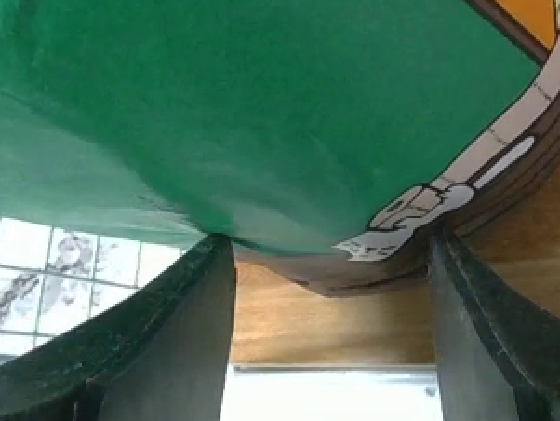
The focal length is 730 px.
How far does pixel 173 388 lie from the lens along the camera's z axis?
102 millimetres

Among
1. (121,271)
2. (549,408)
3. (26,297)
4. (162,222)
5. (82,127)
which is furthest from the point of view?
(26,297)

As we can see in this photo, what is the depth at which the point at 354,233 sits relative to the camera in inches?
5.01

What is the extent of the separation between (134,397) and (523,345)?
4.6 centimetres

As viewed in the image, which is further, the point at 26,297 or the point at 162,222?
the point at 26,297

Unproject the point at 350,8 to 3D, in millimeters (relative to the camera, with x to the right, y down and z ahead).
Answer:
(9, -25, 90)

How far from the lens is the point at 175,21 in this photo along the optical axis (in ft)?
0.27

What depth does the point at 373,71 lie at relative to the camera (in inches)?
3.82

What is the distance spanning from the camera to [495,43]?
0.10 m

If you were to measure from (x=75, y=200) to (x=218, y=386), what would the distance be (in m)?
0.04

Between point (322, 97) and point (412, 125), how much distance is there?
18 mm

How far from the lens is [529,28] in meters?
0.11

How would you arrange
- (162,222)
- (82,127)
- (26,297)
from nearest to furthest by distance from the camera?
1. (82,127)
2. (162,222)
3. (26,297)

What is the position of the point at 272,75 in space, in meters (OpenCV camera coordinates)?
(-0.001, -0.017, 0.090)

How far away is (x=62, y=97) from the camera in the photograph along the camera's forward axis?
0.266 feet

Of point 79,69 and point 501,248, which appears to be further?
point 501,248

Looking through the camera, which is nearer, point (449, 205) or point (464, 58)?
point (464, 58)

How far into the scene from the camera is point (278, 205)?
113 mm

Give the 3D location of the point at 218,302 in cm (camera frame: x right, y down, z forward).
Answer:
(-1.0, 1.6, 13.2)

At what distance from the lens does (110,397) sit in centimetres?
7.9

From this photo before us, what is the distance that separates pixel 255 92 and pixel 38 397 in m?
0.04

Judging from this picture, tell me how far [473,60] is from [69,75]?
5.7cm
